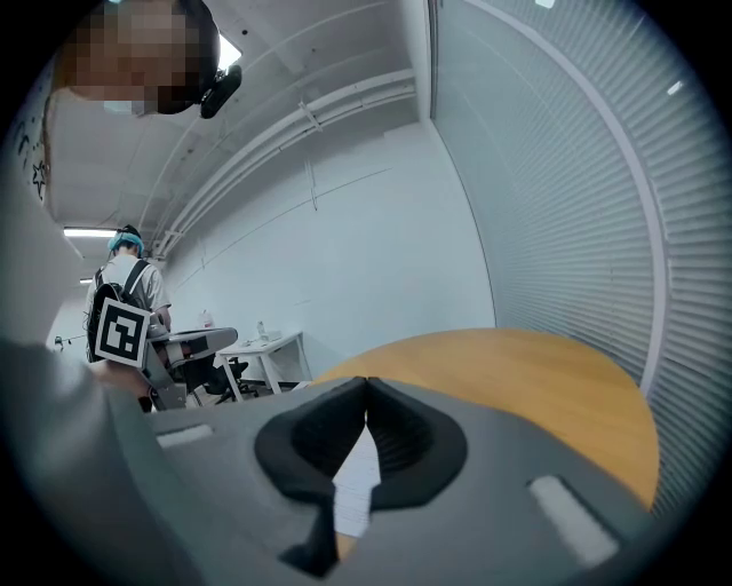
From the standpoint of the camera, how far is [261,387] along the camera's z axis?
2183 millimetres

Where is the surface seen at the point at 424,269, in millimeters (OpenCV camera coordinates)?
(534, -203, 1552)

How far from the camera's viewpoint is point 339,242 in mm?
1766

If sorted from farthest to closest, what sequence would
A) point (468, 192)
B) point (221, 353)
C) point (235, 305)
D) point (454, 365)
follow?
1. point (235, 305)
2. point (221, 353)
3. point (468, 192)
4. point (454, 365)

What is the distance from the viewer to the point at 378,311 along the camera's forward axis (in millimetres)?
1704

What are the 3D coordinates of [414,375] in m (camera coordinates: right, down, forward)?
(0.160, 0.288, 0.542)

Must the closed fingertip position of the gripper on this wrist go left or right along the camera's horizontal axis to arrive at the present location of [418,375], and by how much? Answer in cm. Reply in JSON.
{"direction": "right", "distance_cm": 17.7}

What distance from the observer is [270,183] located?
198.8 cm

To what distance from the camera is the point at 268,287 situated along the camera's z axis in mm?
2044

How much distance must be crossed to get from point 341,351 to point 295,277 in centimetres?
100.1

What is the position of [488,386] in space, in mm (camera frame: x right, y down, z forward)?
(324, 253, 370)

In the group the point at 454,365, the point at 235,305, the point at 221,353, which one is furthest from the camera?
the point at 235,305

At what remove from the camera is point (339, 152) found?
172.8cm

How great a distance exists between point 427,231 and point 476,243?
0.457 metres

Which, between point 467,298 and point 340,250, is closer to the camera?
point 467,298

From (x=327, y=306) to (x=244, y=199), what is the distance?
215.2 centimetres

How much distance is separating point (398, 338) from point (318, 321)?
35.23 inches

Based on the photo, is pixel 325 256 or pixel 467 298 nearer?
pixel 467 298

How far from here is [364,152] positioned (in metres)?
1.649

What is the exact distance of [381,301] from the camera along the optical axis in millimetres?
1687

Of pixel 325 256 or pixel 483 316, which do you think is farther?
pixel 325 256

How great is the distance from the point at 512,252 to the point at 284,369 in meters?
2.610

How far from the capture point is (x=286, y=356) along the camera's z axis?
6.608 feet

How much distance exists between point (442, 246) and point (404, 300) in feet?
2.020

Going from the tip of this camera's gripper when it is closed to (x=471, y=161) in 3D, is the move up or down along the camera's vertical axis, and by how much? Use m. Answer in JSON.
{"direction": "up", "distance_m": 0.914}

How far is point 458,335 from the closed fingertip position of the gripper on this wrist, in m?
0.806

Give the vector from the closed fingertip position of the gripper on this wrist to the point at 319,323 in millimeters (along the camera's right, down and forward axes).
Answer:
(-528, 306, 1772)
